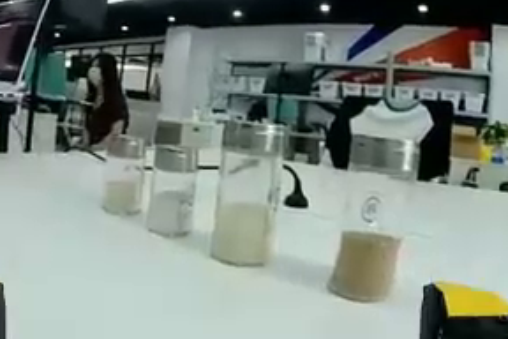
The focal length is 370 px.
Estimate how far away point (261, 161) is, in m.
0.29
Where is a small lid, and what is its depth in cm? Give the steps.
Pixel: (249, 138)
Opposite edges: (222, 136), (284, 140)
Apparent size = sqrt((284 - 222)^2 + (140 - 136)^2) = 62 px
Physical size ≈ 5.1 cm
Distance from the camera = focal length * physical size / apparent size = 370 * 5.1 / 62 = 30.4 cm
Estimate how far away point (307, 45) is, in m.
5.39
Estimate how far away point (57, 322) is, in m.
0.17
